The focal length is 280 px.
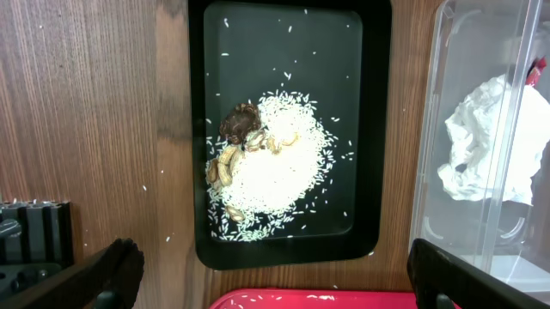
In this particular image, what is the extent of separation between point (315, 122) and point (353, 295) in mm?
219

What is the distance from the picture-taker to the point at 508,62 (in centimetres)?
32.7

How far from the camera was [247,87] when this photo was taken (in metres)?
0.289

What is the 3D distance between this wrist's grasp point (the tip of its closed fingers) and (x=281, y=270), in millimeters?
252

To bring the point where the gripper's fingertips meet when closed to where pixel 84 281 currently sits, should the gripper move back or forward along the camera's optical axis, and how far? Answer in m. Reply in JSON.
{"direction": "back", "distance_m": 0.026}

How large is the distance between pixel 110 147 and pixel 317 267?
26.4 cm

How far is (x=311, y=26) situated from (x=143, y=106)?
0.190 m

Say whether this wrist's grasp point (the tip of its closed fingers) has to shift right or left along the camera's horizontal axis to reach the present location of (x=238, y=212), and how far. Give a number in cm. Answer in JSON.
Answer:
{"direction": "left", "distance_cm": 3.9}

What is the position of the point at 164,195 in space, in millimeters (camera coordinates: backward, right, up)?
(-292, -116, -42)

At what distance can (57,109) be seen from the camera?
0.264 metres

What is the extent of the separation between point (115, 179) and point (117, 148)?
0.107ft

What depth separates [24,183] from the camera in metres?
0.268

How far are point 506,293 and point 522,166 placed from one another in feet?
1.157

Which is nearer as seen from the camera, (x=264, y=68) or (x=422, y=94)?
(x=264, y=68)

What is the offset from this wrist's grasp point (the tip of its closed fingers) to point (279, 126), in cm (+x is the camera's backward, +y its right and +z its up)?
(-20.2, 0.5, 6.4)

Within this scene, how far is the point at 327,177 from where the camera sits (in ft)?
1.039

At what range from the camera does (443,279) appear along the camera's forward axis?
7.5cm

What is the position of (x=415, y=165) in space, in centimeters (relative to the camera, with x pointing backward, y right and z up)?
(-33.5, 16.9, -1.2)

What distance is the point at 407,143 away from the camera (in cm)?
32.9

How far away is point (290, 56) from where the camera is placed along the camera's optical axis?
293 mm

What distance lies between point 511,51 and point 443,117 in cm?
11.2

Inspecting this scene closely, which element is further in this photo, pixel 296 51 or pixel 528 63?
pixel 528 63

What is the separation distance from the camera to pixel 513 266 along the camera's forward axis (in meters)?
0.322

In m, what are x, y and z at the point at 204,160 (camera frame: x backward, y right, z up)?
(-0.290, -0.074, -0.006)
